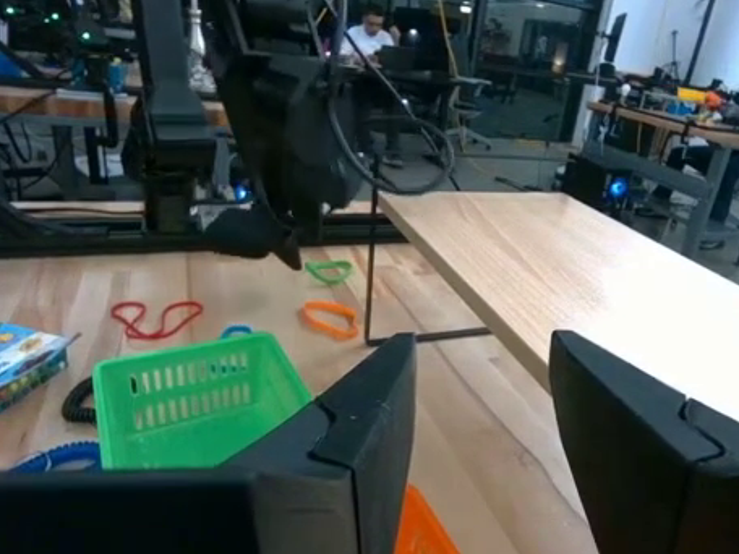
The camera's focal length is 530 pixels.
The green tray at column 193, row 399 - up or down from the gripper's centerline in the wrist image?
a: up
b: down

b

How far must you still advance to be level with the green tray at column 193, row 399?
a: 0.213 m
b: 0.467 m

a

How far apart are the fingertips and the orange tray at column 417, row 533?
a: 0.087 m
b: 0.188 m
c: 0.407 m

b

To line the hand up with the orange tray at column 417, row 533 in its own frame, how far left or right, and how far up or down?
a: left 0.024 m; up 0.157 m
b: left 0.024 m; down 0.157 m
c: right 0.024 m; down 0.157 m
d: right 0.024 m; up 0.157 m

b

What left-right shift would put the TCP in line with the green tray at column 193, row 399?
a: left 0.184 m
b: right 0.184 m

a

